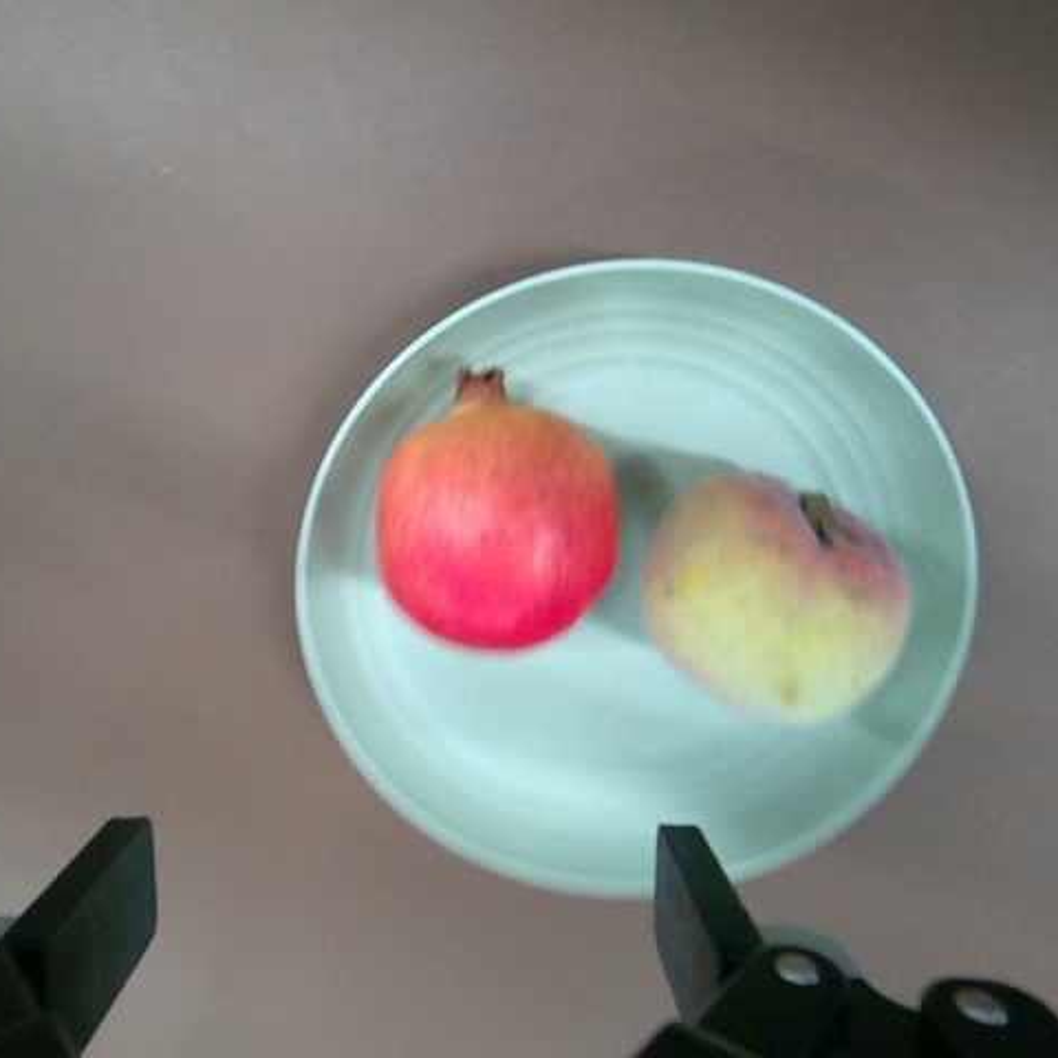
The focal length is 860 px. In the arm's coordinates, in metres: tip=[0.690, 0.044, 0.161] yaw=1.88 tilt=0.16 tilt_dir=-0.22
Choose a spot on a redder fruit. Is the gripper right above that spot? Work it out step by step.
Redder fruit: at (499, 501)
Spot straight below the gripper: (457, 643)
Offset right in the picture ~ 0.014 m
Offset up in the picture ~ 0.046 m
Picture right, in the arm's axes = (cos(yaw), sin(yaw)) = (cos(1.88), sin(1.88)) = (-0.304, 0.953)
Picture up, in the arm's axes = (-sin(yaw), cos(yaw)) = (-0.953, -0.304)
Move = offset right * picture right + offset up * picture up = 0.014 * (-0.304, 0.953) + 0.046 * (-0.953, -0.304) = (-0.048, -0.001) m
Goal = tip + move = (0.690, 0.044) + (-0.048, -0.001) = (0.642, 0.043) m
Length of the move = sqrt((-0.048)**2 + (-0.001)**2) = 0.048 m
Lined up (within 0.02 m)? 0.048 >= 0.02, so no
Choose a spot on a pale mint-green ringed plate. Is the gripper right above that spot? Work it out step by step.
Pale mint-green ringed plate: at (543, 761)
Spot straight below the gripper: (457, 643)
Offset right in the picture ~ 0.027 m
Offset up in the picture ~ -0.069 m
Picture right, in the arm's axes = (cos(yaw), sin(yaw)) = (cos(1.88), sin(1.88)) = (-0.304, 0.953)
Picture up, in the arm's axes = (-sin(yaw), cos(yaw)) = (-0.953, -0.304)
Move = offset right * picture right + offset up * picture up = 0.027 * (-0.304, 0.953) + (-0.069) * (-0.953, -0.304) = (0.058, 0.047) m
Goal = tip + move = (0.690, 0.044) + (0.058, 0.047) = (0.748, 0.091) m
Length of the move = sqrt(0.058**2 + 0.047**2) = 0.075 m
Lined up (within 0.02 m)? 0.075 >= 0.02, so no
